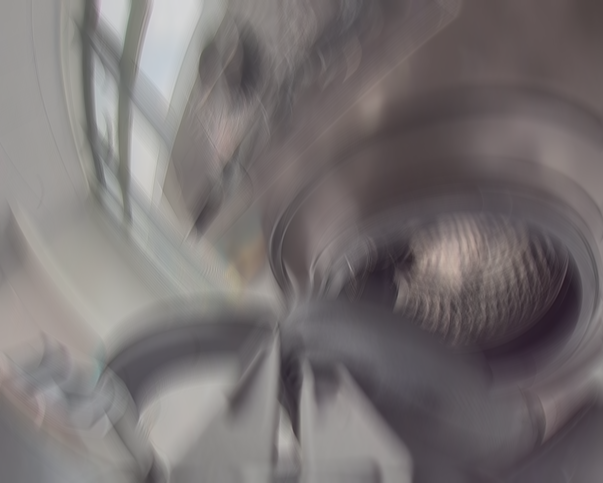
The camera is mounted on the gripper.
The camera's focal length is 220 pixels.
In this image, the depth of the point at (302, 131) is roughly 144mm.
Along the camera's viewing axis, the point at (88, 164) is 2248mm out.
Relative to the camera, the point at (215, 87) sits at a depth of 133mm.
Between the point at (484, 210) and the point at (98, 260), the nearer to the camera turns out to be the point at (484, 210).
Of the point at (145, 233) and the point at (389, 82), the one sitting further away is the point at (145, 233).
